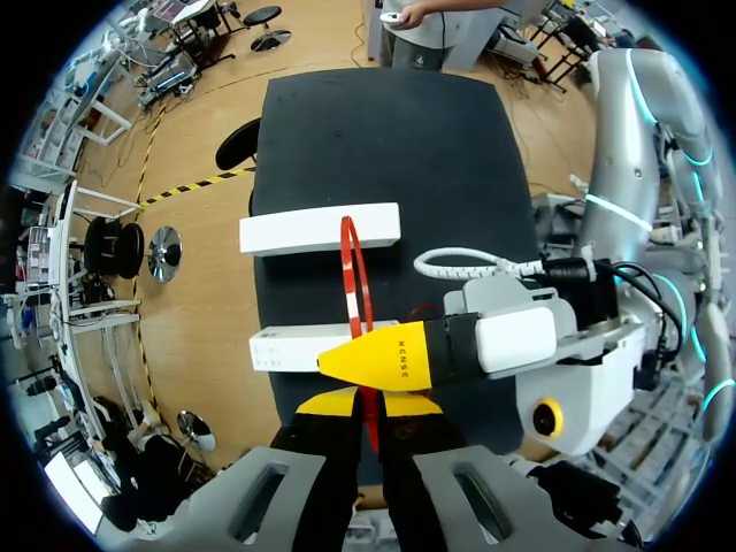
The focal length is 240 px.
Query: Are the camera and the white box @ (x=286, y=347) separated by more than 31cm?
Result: yes
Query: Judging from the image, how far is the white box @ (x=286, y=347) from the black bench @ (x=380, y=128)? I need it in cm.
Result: 51.7cm
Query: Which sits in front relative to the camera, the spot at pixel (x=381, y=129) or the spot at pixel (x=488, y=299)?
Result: the spot at pixel (x=488, y=299)
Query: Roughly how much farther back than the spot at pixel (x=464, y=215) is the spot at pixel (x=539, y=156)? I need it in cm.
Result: 83.5cm
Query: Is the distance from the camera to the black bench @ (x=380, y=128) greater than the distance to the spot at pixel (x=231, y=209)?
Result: no
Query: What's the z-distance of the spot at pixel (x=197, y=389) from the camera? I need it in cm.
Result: 122.7cm
